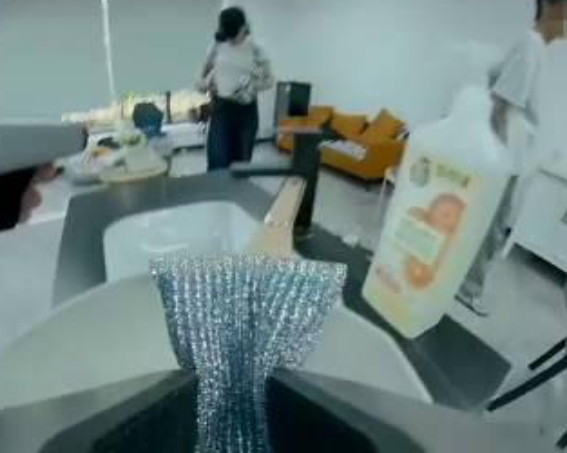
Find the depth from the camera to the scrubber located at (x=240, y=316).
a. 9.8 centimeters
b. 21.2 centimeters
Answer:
a
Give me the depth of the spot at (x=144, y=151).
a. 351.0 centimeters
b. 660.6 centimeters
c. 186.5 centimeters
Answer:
c
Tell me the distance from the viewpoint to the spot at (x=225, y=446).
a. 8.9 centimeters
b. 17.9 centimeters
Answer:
a
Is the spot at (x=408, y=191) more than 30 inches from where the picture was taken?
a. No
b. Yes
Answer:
a
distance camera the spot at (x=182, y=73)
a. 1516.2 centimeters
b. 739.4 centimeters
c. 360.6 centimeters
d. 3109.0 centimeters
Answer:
c
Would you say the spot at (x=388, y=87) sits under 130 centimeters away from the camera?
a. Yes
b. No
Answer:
b
